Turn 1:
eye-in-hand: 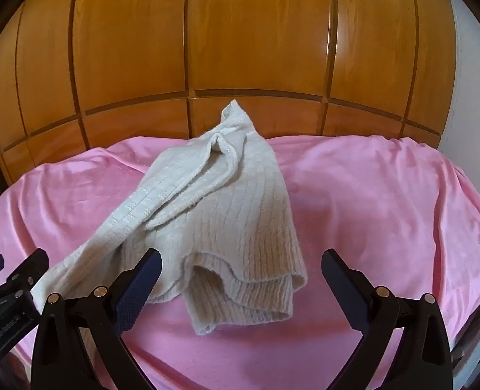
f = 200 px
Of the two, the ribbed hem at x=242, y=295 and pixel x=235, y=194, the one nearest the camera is the ribbed hem at x=242, y=295.
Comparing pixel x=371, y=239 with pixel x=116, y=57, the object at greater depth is pixel x=116, y=57.
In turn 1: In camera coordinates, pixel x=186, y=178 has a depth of 0.30 m.
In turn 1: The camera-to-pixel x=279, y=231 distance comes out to 0.24 m.
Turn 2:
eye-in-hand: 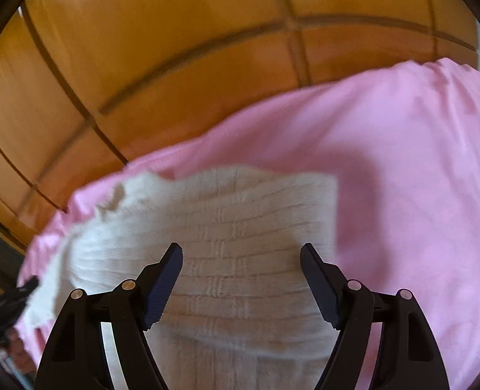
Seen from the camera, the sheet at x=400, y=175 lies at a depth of 0.15 m.
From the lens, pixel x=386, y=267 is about 0.12 m away.
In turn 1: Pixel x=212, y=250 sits 0.19 m from the camera.
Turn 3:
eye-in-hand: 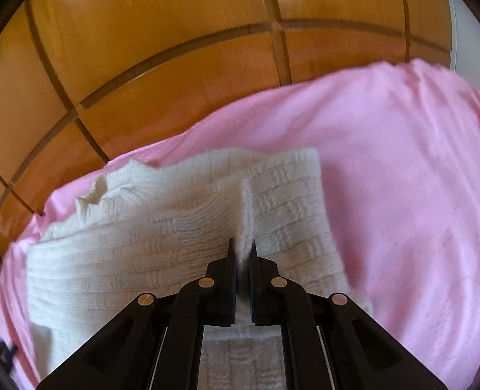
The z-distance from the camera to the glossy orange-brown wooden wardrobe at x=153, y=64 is 0.24 m.
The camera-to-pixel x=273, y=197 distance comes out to 0.15 m.
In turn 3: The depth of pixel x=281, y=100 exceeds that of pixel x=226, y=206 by 0.12 m.
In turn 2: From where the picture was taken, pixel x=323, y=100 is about 0.22 m away.
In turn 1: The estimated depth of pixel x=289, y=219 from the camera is 0.26 m.
